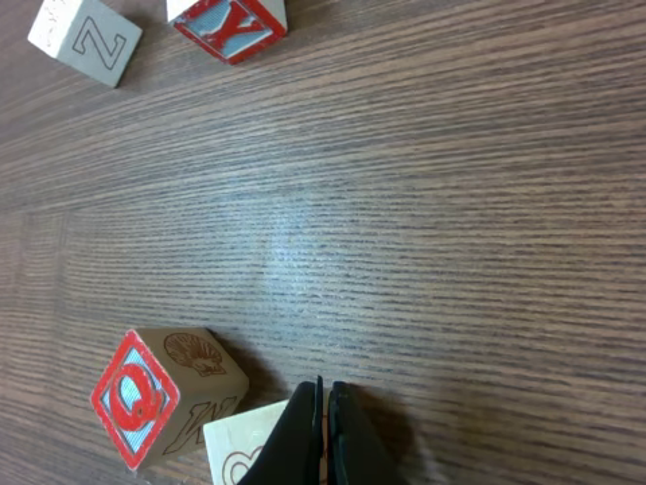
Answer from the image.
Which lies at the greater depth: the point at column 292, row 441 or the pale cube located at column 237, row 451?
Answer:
the pale cube located at column 237, row 451
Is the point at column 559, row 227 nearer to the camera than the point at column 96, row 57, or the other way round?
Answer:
Should be the point at column 559, row 227.
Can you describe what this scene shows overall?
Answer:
Several wooden alphabet blocks lie scattered on a brown surface with a streaky wood-grain pattern. Two are near the top left and two are near the bottom, with dark gripper fingers reaching in at the bottom edge. Much of the surface is empty, with a soft patch of reflected light.
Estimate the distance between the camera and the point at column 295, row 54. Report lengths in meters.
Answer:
Depth: 0.155 m.
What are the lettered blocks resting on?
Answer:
They are resting on a brown surface with a wood-grain pattern.
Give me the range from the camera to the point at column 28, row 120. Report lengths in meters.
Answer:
0.243 m or so.
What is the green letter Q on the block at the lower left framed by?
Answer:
The letter Q is red, not green, and it is framed by a red border.
